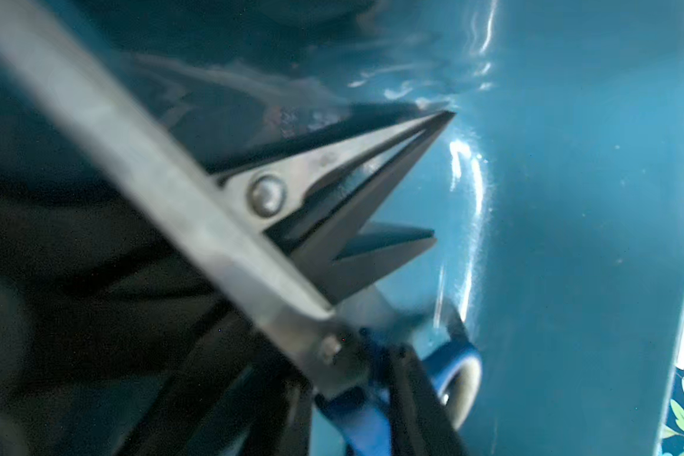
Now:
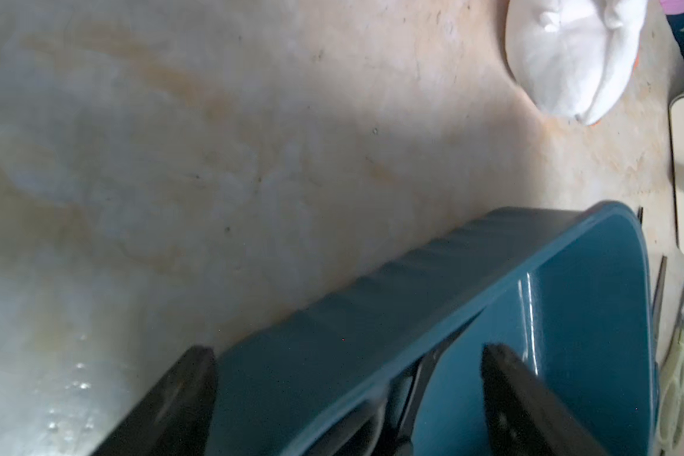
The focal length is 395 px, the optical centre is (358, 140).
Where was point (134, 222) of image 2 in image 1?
out of view
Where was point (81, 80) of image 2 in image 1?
out of view
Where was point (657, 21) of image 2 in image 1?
hidden
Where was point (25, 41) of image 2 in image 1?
out of view
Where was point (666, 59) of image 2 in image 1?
hidden
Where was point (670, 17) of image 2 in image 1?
hidden
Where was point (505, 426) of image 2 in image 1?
on the gripper
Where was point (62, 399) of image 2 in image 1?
out of view
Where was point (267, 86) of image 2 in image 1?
out of view
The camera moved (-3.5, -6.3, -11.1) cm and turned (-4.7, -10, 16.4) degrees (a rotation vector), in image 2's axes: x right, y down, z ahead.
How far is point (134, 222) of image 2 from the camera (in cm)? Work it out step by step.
In image 1: out of view, so can't triangulate
Depth by eye ≈ 12.4 cm
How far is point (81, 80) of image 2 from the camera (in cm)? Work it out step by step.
In image 1: out of view, so can't triangulate
Depth by eye ≈ 11.6 cm
